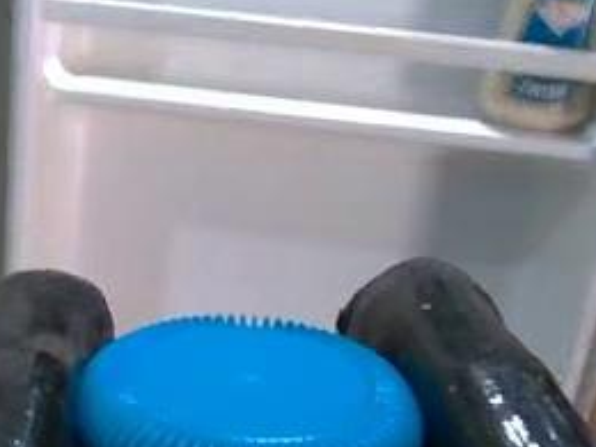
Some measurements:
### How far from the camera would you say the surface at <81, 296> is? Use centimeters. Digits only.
8.9

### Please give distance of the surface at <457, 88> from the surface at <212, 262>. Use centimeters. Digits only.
20.1

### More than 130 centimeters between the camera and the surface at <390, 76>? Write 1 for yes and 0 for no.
0

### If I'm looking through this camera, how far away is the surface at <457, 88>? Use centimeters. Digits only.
55.2

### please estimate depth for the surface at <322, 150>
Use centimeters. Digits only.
61.5

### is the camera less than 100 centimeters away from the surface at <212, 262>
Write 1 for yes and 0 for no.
1

